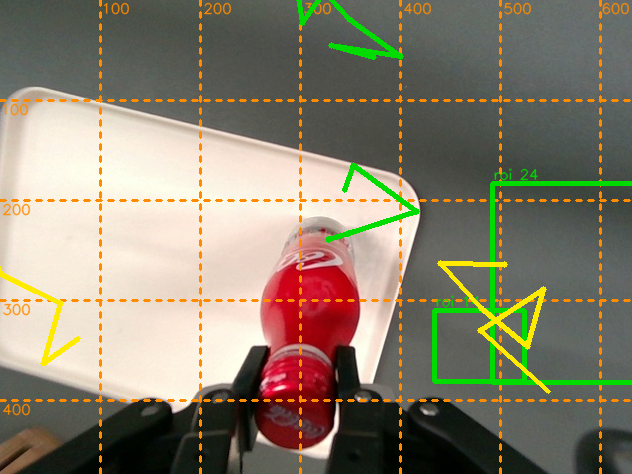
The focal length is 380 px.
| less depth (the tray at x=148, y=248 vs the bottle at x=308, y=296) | bottle |
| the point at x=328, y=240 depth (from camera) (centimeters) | 22.0 |
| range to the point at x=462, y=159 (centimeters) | 32.0 |
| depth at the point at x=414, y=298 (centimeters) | 33.6 |
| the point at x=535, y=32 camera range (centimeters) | 30.6 |
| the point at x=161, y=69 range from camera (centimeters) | 32.9 |
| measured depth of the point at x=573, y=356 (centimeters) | 33.2 |
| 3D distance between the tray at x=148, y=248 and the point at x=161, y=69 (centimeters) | 15.8 |
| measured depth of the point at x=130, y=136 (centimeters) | 33.7 |
